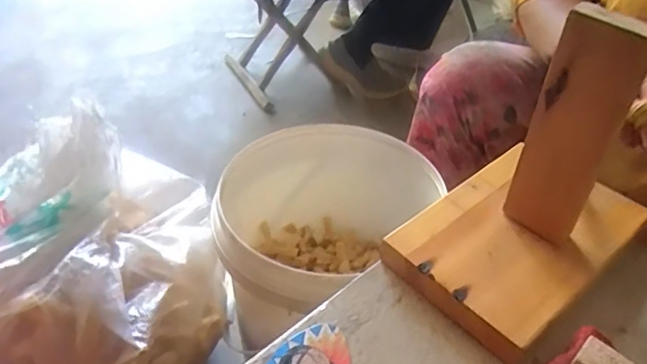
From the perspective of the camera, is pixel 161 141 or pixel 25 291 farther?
pixel 161 141

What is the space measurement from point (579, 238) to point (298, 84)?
107.9 centimetres

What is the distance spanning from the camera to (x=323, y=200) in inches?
33.71

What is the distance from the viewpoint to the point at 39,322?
557 mm

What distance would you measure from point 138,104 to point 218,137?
237 millimetres

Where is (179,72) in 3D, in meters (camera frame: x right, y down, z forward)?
(-0.416, -0.317, 1.611)

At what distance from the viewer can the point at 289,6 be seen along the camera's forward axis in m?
1.551

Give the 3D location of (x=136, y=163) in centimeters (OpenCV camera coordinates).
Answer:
(-25.6, -2.6, 76.8)

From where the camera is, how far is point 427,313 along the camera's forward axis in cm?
43.4

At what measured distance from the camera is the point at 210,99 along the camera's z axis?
4.717ft

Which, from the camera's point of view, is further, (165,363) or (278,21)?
(278,21)

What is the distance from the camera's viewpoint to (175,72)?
1.607 meters

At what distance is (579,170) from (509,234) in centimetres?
7.8

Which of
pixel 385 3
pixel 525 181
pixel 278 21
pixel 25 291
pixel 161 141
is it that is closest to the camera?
pixel 525 181

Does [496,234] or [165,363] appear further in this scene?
[165,363]

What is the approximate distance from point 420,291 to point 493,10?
6.381ft

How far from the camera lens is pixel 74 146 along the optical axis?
0.657 metres

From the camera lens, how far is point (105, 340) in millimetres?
560

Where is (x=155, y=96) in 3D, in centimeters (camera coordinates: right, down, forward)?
(-44.0, -22.5, 146.9)

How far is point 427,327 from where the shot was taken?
1.400ft

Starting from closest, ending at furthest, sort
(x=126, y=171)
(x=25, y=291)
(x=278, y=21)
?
1. (x=25, y=291)
2. (x=126, y=171)
3. (x=278, y=21)

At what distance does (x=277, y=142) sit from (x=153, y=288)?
255 mm

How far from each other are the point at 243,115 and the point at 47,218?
79.8 cm
